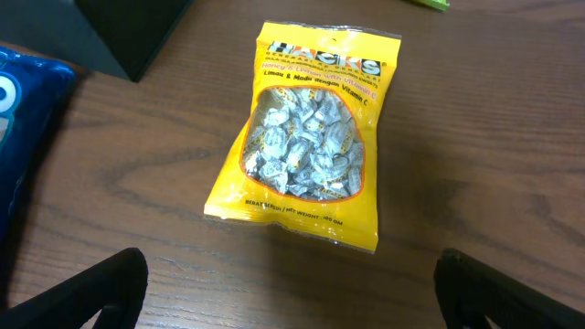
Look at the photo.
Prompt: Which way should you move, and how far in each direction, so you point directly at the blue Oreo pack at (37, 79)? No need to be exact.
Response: Left 0.18 m; up 0.04 m

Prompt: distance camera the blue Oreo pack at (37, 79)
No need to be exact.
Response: 0.21 m

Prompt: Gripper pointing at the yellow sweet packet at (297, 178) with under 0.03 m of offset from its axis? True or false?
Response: True

